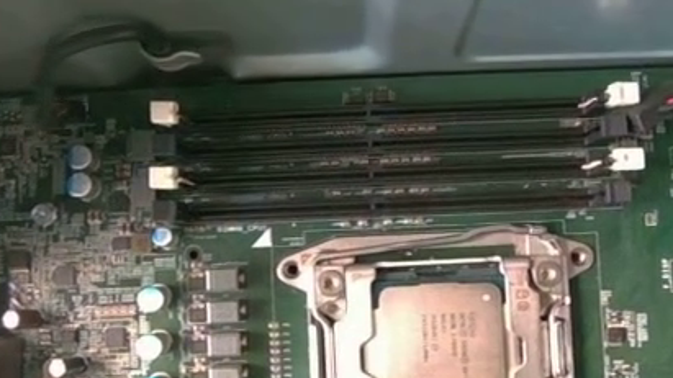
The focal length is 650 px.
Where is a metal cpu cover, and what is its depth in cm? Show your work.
Pixel: (457, 346)
Opposite edges: (309, 359), (572, 341)
Size in the image = sqrt((572 - 309)^2 + (359 - 341)^2) = 264 px
Real size ≈ 8.4 cm
Distance = focal length * real size / size in the image = 650 * 8.4 / 264 = 20.7 cm
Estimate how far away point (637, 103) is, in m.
0.200
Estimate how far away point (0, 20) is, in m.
0.166
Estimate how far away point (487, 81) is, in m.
0.217
